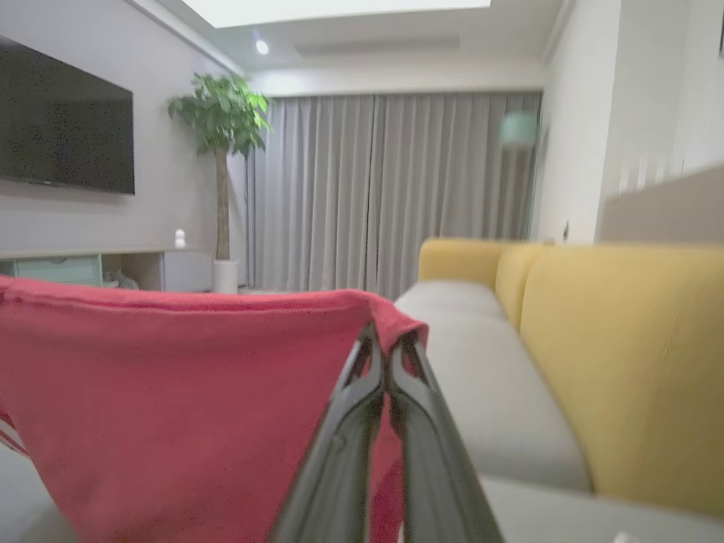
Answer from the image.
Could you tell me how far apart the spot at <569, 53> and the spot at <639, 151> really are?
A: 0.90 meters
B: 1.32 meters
B
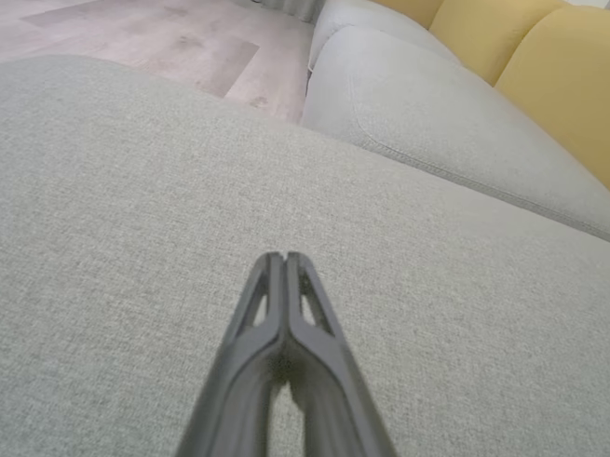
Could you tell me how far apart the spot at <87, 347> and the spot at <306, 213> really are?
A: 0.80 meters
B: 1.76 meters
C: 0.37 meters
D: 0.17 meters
D
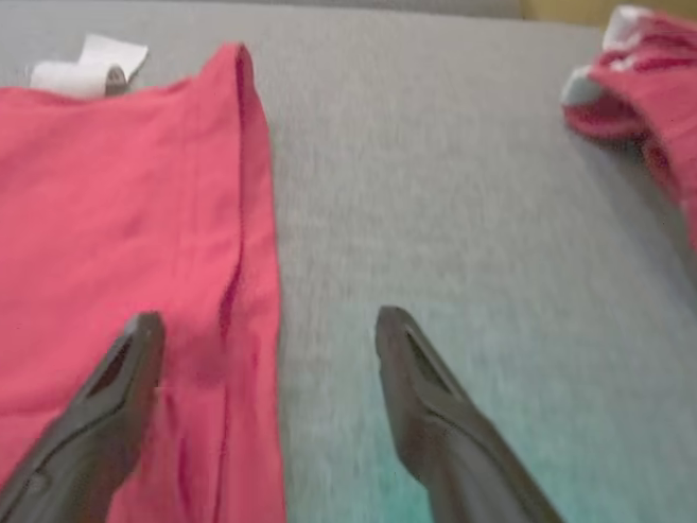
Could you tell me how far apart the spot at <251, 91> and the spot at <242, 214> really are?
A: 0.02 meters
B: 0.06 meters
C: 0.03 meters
B
